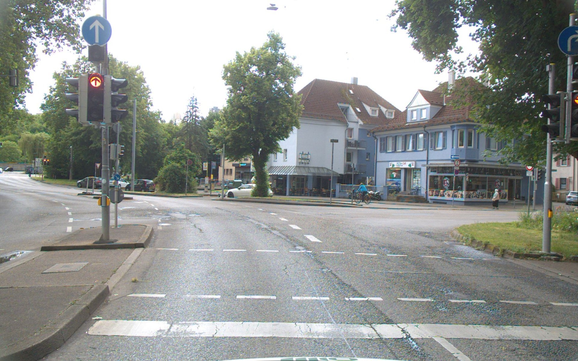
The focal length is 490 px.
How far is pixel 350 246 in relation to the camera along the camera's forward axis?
11473 mm

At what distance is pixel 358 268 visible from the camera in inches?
336

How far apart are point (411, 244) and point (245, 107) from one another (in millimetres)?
25803

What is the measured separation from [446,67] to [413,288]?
38.5 ft

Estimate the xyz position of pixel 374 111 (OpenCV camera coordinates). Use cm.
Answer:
(1048, -823, 6337)

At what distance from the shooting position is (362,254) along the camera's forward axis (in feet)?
33.3

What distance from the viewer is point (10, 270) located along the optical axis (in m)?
7.81

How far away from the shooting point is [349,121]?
2470 inches

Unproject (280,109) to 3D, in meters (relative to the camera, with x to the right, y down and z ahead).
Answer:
(-0.96, -4.56, 33.94)

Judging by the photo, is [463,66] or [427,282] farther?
[463,66]

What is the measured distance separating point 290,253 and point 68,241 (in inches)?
199

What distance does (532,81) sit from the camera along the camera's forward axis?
13514 mm

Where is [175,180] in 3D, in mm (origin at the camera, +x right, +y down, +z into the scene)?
(-10479, 207, 43127)

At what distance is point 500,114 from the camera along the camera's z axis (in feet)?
46.9

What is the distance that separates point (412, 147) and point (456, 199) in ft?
25.5

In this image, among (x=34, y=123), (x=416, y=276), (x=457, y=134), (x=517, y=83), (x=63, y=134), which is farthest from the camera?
(x=63, y=134)

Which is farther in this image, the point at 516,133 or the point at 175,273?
the point at 516,133

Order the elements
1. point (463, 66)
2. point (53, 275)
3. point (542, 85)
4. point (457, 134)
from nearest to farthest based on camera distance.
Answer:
point (53, 275), point (542, 85), point (463, 66), point (457, 134)

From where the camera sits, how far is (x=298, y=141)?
56539 mm

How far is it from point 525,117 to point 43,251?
13242 millimetres

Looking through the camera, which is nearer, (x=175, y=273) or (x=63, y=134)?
(x=175, y=273)

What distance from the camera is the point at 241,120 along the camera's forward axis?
3846 cm

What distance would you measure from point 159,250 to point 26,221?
8.66m
